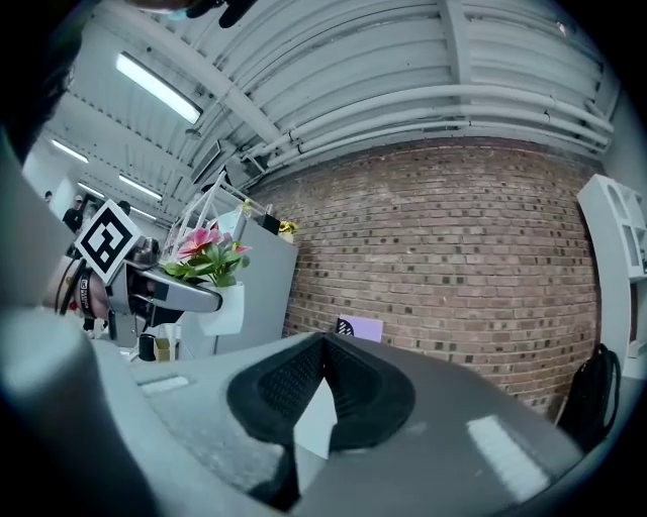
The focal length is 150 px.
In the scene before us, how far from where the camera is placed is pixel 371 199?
3.593 ft

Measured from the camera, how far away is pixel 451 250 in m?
0.736

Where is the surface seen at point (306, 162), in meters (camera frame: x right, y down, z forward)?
(-0.210, -1.159, 1.680)

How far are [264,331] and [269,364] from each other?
39.32 inches

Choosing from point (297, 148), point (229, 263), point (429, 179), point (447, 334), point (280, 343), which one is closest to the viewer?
point (280, 343)

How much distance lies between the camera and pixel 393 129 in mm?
991

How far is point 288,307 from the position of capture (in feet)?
3.790

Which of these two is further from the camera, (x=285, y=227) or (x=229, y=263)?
(x=285, y=227)

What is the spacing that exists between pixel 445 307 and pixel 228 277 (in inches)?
37.32

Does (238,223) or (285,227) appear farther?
(285,227)

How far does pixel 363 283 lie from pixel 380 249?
0.791 ft

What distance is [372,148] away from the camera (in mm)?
1264

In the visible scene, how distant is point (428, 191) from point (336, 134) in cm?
92.6

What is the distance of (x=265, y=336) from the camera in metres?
0.897

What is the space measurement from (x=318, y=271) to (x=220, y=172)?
1769 millimetres

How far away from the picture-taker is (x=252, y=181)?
6.302ft

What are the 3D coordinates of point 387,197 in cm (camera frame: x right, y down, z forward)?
(46.6, -44.1, 103.6)

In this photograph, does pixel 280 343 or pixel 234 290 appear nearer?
pixel 280 343

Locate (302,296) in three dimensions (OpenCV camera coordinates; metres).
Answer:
(-0.160, 0.294, 1.125)

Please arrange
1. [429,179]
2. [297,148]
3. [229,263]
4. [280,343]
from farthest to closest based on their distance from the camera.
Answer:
[297,148] > [429,179] > [229,263] > [280,343]

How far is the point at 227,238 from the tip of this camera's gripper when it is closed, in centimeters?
17.3

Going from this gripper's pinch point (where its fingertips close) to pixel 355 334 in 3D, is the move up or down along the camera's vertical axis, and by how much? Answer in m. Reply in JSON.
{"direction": "down", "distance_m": 0.373}

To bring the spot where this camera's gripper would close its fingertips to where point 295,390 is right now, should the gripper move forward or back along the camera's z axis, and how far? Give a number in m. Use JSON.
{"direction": "back", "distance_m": 0.036}

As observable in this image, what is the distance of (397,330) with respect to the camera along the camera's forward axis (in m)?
0.758

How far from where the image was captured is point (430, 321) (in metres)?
0.691

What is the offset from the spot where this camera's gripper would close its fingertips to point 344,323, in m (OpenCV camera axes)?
(0.121, 0.325, 0.722)

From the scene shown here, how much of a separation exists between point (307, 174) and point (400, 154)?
0.976m
